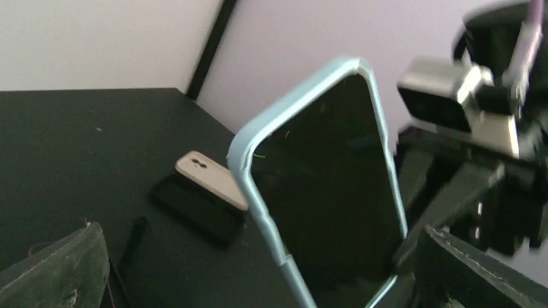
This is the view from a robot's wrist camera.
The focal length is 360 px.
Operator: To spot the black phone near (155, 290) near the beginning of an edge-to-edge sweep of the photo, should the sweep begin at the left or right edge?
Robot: left
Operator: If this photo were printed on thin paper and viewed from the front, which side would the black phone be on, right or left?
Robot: left
